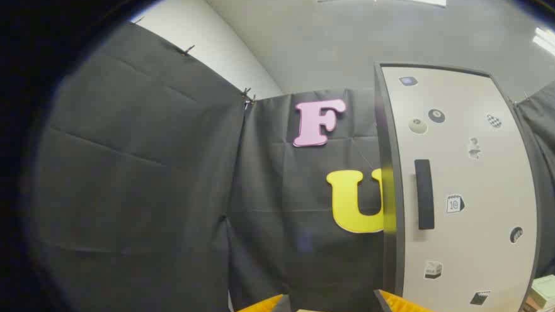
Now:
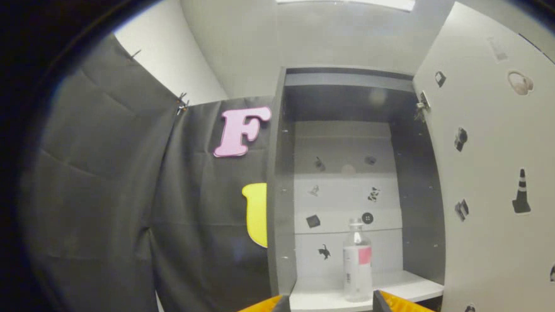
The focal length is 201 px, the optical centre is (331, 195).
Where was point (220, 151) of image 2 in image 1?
[300, 141]
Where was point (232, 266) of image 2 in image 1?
[316, 252]
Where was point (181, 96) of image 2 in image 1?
[246, 91]
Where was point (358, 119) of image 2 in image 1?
hidden
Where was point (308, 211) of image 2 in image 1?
hidden
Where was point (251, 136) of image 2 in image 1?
[329, 127]
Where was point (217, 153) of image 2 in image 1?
[296, 142]
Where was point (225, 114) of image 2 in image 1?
[299, 106]
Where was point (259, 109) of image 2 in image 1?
[333, 102]
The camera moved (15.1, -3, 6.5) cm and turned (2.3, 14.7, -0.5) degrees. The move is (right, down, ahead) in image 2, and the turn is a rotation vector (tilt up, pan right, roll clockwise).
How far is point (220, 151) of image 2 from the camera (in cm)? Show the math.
Match in image 1: (300, 141)
Lens distortion: too large to triangulate
Depth by eye ~ 91.8 cm
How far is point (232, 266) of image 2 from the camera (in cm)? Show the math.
Match in image 1: (316, 252)
Lens distortion: too large to triangulate
Depth by eye ~ 79.7 cm
